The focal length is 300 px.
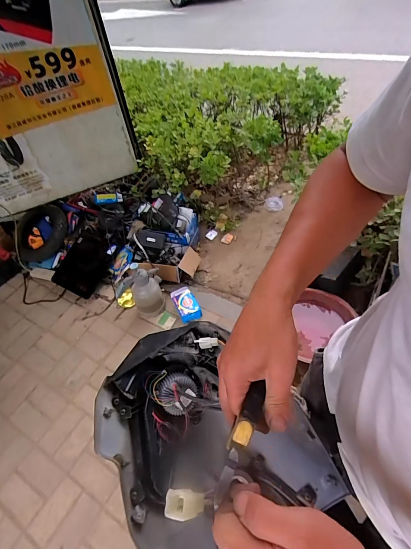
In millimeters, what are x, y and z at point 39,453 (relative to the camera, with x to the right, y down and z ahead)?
(-662, 712, 1205)

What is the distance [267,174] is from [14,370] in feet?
7.197

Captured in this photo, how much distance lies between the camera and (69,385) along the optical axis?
1393mm

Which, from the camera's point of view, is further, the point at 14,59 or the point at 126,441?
the point at 14,59

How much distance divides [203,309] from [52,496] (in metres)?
0.972

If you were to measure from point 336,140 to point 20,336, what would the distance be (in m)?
2.004

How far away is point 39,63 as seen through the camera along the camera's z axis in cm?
130.5

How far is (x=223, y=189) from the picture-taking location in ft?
7.587

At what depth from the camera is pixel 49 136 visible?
60.35 inches

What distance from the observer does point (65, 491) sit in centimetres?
112.0

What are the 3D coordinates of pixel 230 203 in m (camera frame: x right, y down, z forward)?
(0.187, -0.521, 2.236)

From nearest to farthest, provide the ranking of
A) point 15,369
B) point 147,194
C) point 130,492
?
point 130,492 < point 15,369 < point 147,194

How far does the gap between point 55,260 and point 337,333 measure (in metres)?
1.842

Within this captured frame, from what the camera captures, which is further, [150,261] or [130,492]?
[150,261]

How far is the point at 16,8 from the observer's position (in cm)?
114.3

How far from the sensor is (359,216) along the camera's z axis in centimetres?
35.7

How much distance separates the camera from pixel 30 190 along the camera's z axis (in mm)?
1678

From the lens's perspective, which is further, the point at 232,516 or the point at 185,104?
the point at 185,104

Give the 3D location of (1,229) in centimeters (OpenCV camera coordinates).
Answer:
(-128.2, -28.0, 189.8)

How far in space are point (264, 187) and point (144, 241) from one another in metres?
1.102

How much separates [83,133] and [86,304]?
36.17 inches

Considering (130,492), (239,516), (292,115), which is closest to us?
(239,516)

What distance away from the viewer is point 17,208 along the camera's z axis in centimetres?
170.6
